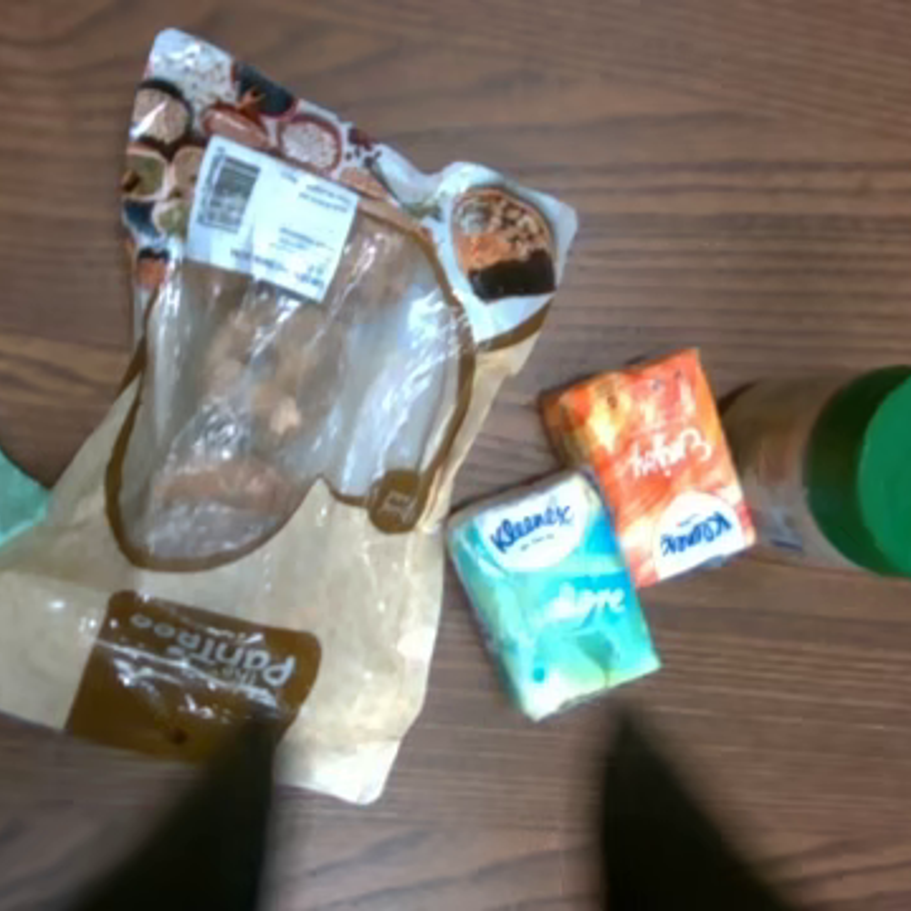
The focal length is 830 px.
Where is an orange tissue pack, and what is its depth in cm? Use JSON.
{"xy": [664, 466], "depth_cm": 28.6}
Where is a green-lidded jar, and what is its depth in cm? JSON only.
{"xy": [904, 474], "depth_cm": 23.8}
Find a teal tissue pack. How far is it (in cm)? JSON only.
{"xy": [550, 595], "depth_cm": 27.9}
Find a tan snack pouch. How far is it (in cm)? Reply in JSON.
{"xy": [244, 482], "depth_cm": 26.2}
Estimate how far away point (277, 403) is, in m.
0.263
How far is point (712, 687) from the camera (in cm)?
32.1
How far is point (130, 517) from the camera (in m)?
0.258
